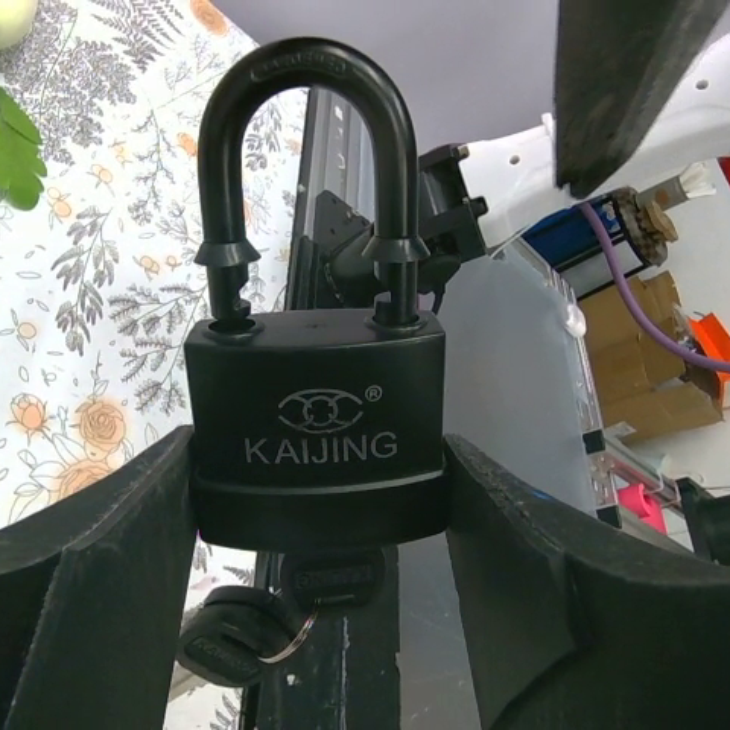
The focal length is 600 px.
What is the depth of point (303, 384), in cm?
11.5
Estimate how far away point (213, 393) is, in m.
0.118
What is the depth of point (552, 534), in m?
0.083
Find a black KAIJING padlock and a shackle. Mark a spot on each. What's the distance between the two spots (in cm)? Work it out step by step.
Black KAIJING padlock: at (317, 403), depth ≈ 11.7 cm
Shackle: at (280, 67), depth ≈ 10.3 cm
Gap in the image plane ≈ 6.0 cm
Depth gap = 11.7 - 10.3 = 1.4 cm
Distance = sqrt(gap in the image plane^2 + depth gap^2) = sqrt(6.0^2 + 1.4^2) = 6.2 cm
